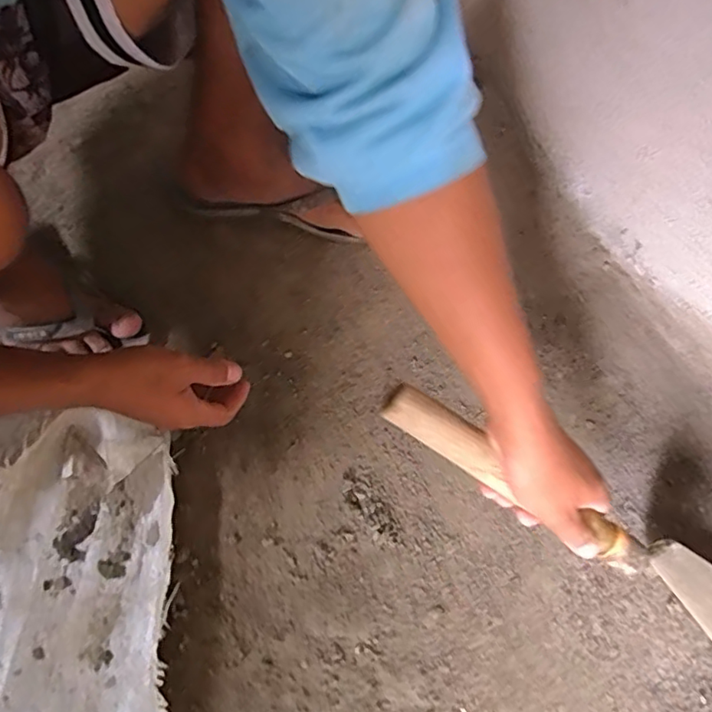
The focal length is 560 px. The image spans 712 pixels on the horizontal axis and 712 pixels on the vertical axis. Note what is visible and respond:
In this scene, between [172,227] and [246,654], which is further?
[172,227]

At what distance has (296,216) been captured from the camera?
66.8 centimetres

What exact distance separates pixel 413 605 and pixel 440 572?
0.132 feet

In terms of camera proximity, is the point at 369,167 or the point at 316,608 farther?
the point at 316,608

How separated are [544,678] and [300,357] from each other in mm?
398

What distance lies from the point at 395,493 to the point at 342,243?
303 mm

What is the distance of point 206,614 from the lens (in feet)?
1.75

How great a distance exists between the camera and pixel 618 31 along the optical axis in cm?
52.7

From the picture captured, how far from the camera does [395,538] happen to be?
55.7cm

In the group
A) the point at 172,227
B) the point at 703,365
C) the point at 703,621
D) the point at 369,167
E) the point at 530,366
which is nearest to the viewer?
the point at 369,167

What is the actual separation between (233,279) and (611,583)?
52.8 cm

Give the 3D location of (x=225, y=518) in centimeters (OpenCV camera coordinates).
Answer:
(-13.1, 16.3, 56.8)

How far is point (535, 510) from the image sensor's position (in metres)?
0.41

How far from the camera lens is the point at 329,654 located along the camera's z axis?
0.52 meters

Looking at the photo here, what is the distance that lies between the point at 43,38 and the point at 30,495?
0.40 meters

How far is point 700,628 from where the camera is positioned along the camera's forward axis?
20.72 inches

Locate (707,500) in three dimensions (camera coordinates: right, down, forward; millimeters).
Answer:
(362, 148, 569)

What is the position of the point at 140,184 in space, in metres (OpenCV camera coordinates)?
(-0.275, -0.220, 0.735)

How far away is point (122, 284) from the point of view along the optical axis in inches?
26.50

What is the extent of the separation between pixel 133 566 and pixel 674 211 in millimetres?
630

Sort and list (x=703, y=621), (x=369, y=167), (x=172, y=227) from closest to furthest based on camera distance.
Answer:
(x=369, y=167) → (x=703, y=621) → (x=172, y=227)

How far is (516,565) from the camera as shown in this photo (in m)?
0.55
